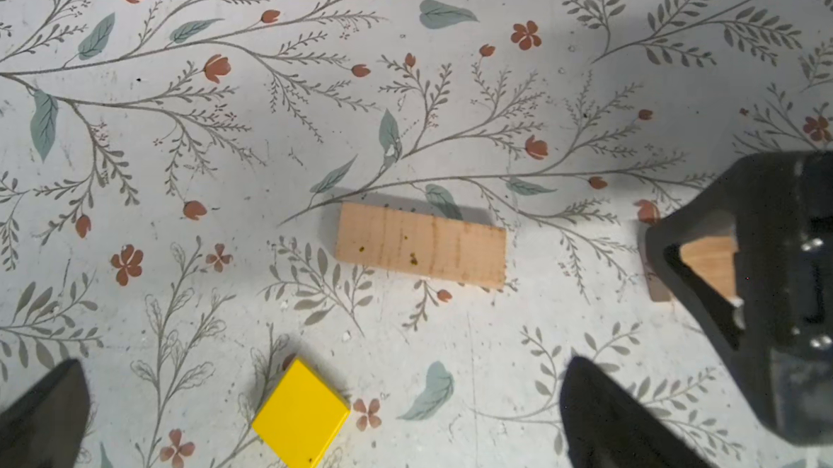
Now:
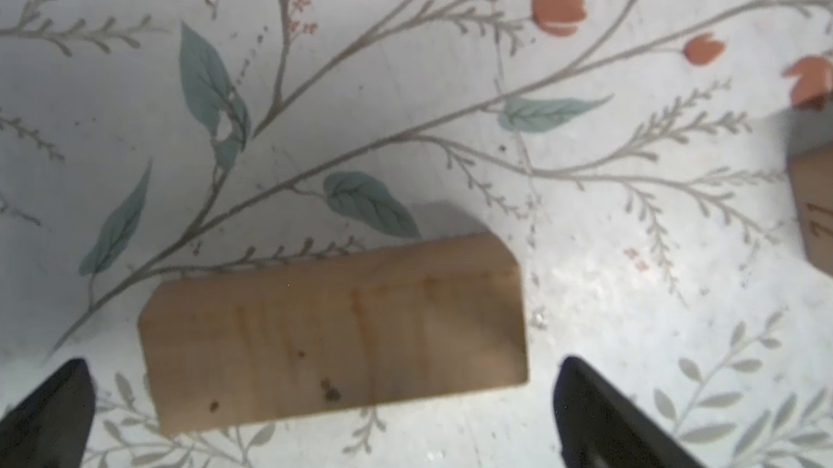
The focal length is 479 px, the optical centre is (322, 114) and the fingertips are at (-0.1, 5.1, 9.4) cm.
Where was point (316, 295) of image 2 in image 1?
[417, 215]
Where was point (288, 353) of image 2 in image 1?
[400, 235]
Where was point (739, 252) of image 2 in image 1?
[615, 283]
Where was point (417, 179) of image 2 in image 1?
[466, 197]
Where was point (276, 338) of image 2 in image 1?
[397, 227]
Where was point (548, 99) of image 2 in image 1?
[528, 182]
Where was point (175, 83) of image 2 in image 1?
[376, 129]
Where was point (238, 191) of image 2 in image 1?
[388, 178]
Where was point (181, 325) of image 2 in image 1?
[359, 209]
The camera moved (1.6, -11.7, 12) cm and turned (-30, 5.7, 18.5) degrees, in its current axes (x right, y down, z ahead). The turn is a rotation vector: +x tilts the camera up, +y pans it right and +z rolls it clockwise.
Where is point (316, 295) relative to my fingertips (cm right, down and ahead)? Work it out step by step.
In image 1: (417, 215)
Lens distortion: small
With the camera's turn undone = (417, 215) rotated by (30, -5.7, -18.5) degrees = (357, -67)
Disparity in y = -67 - 295 = -362 px
Pixels from centre = -67 - 114 = -181 px
Depth = (focal length * move down - pixels from centre * move ahead) / disparity = (479 * (-11.7) - (-181) * 12) / (-362) = (-5604.3 - (-2172)) / (-362) = -3432.3 / (-362) = 9.5 cm
Right of the camera ~ -0.1 cm
Down from the camera ~ 3.4 cm
Offset = (right, down, depth) - fingertips = (-0.1, 3.4, 9.5) - (-0.1, 5.1, 9.4) = (0.0, -1.7, 0.1) cm
If I closed now, would that point be between the fingertips? maybe
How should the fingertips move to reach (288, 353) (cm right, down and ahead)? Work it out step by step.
In image 1: (400, 235)
Lens distortion: small
With the camera's turn undone = (400, 235) rotated by (30, -5.7, -18.5) degrees = (346, -41)
Disparity in y = -41 - 353 = -394 px
Pixels from centre = -41 - 114 = -155 px
Depth = (focal length * move down - pixels from centre * move ahead) / disparity = (479 * (-11.7) - (-155) * 12) / (-394) = (-5604.3 - (-1860)) / (-394) = -3744.3 / (-394) = 9.5 cm
Right of the camera ~ -0.7 cm
Down from the camera ~ 4.4 cm
Offset = (right, down, depth) - fingertips = (-0.7, 4.4, 9.5) - (-0.1, 5.1, 9.4) = (-0.6, -0.7, 0.1) cm
If I closed now, would that point be between the fingertips? yes
